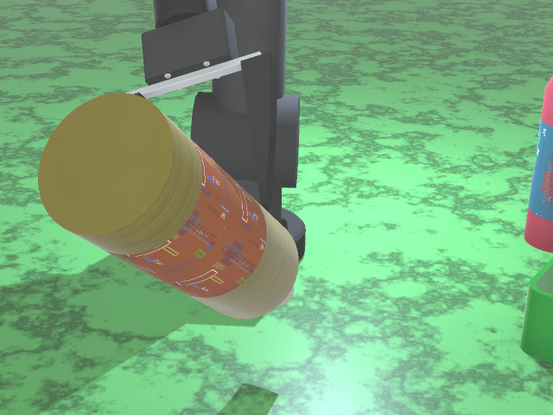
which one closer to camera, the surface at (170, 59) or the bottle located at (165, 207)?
The nearer one is the bottle located at (165, 207).
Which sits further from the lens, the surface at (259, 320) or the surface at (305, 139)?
The surface at (305, 139) is deeper.
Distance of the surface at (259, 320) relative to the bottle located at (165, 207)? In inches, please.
My estimate is 14.9 in.
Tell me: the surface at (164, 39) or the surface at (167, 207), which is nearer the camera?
The surface at (167, 207) is closer to the camera.
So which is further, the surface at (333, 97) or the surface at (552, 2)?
The surface at (552, 2).
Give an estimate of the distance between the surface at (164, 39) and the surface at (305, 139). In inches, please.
They're about 27.4 in apart.
